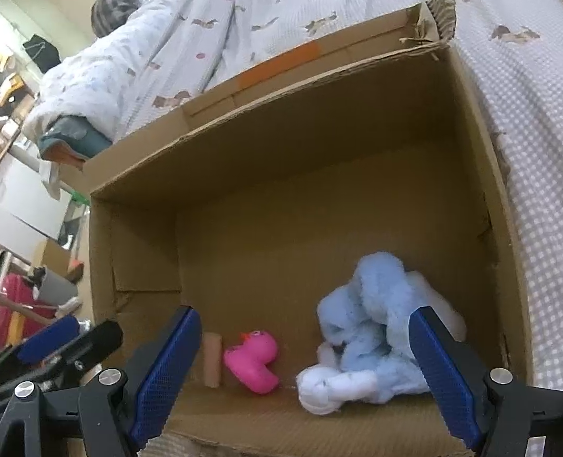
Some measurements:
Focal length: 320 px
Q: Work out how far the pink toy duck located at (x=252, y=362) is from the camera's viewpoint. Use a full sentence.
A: The pink toy duck located at (x=252, y=362) sits 0.230 m from the camera.
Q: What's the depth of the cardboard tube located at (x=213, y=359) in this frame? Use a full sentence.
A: From the look of it, the cardboard tube located at (x=213, y=359) is 0.272 m from the camera.
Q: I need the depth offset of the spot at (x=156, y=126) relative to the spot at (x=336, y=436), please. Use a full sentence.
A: From the camera, the spot at (x=156, y=126) is more distant than the spot at (x=336, y=436) by 0.190 m.
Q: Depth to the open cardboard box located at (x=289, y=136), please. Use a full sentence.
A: Along the camera's viewing axis, the open cardboard box located at (x=289, y=136) is 0.199 m out.
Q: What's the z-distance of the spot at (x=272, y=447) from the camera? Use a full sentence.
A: The distance from the camera to the spot at (x=272, y=447) is 0.147 m.
